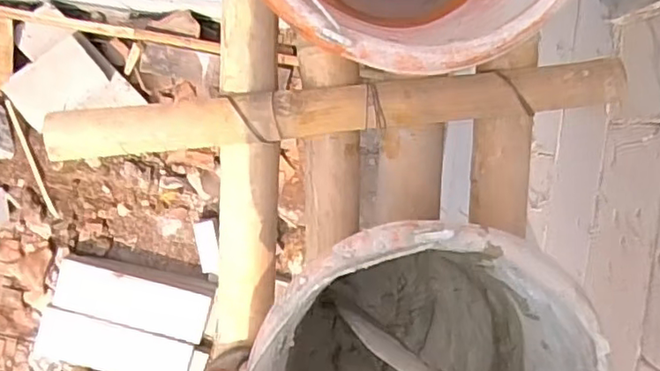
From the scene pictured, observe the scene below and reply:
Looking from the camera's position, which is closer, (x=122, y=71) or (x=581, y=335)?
(x=581, y=335)

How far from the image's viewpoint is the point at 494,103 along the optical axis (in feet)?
1.931

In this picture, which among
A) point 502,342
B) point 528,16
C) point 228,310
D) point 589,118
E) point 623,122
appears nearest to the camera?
point 528,16

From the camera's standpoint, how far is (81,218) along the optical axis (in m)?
2.729

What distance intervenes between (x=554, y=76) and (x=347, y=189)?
0.220m

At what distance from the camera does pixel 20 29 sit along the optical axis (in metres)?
2.507

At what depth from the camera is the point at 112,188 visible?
8.805 feet

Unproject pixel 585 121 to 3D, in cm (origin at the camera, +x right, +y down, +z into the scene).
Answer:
(47.5, -11.9, 116.0)

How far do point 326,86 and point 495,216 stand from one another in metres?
0.211

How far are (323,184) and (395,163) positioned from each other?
73 mm

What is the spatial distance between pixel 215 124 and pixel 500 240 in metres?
0.279

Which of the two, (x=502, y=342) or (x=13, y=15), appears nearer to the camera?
(x=502, y=342)

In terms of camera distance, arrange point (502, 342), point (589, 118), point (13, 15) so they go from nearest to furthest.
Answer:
1. point (502, 342)
2. point (589, 118)
3. point (13, 15)

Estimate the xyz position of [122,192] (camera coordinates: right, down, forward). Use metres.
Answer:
(-0.906, 0.029, 2.720)

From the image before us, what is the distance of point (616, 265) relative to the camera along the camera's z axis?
976 mm

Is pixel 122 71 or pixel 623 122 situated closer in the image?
pixel 623 122

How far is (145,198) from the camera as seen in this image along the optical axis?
2693 mm

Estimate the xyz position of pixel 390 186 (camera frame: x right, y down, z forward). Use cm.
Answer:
(5.9, 0.1, 60.6)

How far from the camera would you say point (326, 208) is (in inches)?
23.50

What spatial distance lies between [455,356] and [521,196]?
16.9 centimetres

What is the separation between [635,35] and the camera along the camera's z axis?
1.003 meters

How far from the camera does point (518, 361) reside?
0.535 meters

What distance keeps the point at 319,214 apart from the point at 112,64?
2168 millimetres
